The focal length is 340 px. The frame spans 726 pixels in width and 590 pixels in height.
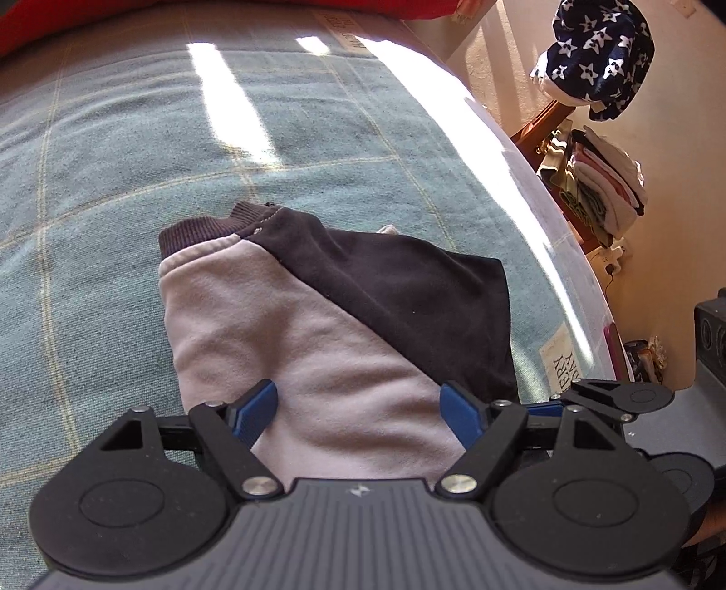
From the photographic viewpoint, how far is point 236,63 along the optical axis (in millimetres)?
264

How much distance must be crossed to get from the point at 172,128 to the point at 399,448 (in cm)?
27.3

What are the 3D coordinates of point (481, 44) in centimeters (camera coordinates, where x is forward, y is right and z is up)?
(114.9, 57.1, 123.2)

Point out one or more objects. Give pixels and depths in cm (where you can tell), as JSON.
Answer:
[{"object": "star-patterned garment", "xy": [599, 59]}, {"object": "teal checked cover", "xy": [114, 159], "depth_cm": 17.9}, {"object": "folded sweatshirt", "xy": [318, 318], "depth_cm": 15.9}]

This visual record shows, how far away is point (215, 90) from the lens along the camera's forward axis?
23.8cm

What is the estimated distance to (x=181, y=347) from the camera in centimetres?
13.9

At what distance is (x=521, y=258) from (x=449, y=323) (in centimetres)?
18.3

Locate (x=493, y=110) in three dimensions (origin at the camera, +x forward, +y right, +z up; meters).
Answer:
(1.274, 0.617, 0.909)

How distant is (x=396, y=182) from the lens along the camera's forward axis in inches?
11.25

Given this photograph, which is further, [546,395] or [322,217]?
[546,395]

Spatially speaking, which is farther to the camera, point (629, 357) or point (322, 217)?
point (629, 357)

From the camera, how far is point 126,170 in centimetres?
18.1

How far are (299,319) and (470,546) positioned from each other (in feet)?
0.414

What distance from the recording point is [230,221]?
0.518ft

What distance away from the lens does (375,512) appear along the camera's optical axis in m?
0.052

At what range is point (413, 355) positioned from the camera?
0.174m

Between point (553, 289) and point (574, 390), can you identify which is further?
point (553, 289)

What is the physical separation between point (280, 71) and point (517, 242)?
0.316 m
